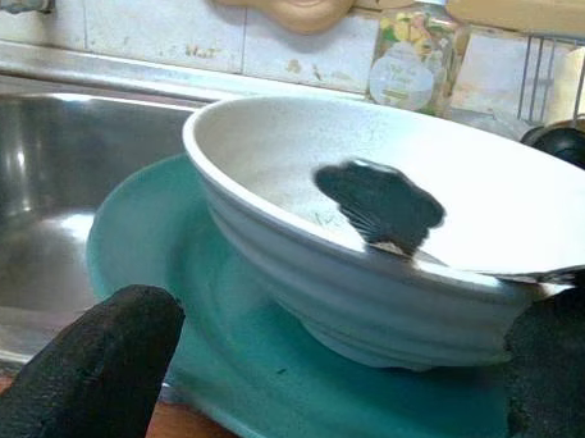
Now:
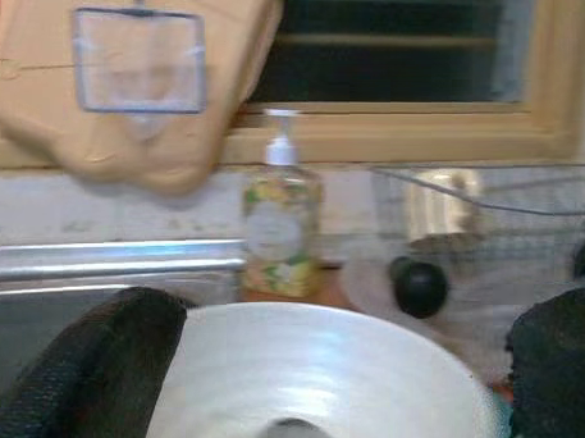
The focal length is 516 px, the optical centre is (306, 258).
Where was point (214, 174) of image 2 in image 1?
[348, 17]
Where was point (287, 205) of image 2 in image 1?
[425, 51]
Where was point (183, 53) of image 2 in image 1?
out of view
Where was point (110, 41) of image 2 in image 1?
out of view
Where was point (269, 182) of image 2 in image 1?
[411, 20]
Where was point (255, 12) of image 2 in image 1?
out of view
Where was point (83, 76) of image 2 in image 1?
out of view
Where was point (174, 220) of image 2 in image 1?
[297, 62]
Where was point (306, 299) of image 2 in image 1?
hidden
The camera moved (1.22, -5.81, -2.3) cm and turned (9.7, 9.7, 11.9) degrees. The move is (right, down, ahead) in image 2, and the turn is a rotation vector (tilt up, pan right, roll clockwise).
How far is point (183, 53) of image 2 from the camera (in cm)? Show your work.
Match in image 1: out of view, so can't triangulate
Depth by eye ≈ 52.6 cm
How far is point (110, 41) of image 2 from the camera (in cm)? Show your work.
Match in image 1: out of view, so can't triangulate
Depth by eye ≈ 51.1 cm
